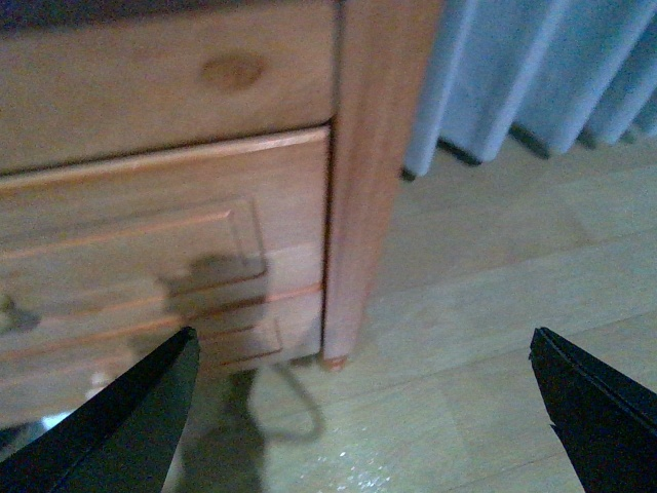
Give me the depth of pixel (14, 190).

6.4 in

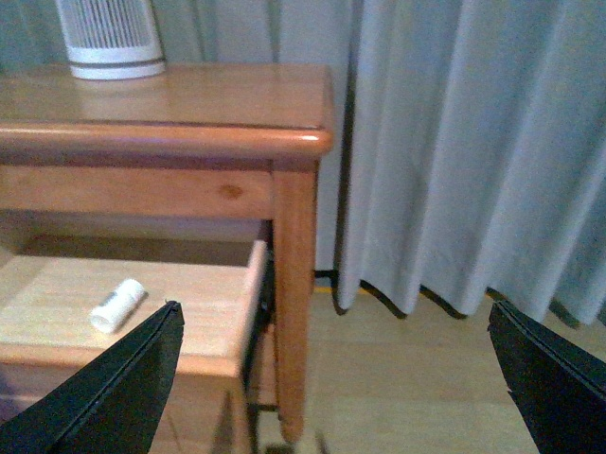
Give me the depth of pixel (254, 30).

24.9 in

